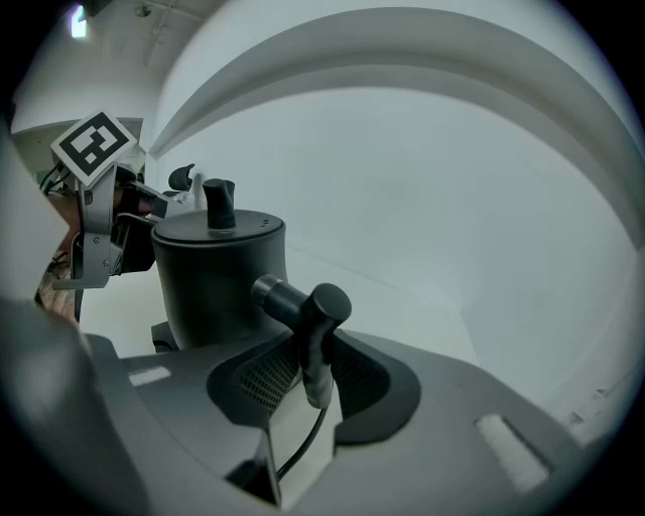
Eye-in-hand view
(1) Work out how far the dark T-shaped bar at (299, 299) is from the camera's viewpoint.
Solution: 9.2 cm.
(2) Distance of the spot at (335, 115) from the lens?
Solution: 35.7 cm.
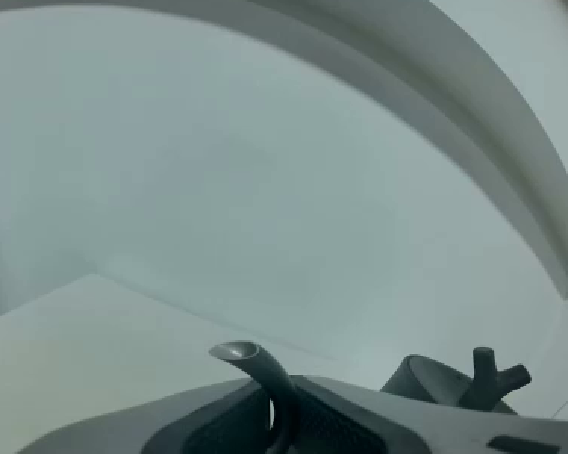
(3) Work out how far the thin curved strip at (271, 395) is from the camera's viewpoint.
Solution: 8.3 cm.
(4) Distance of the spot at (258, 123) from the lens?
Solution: 42.3 cm.
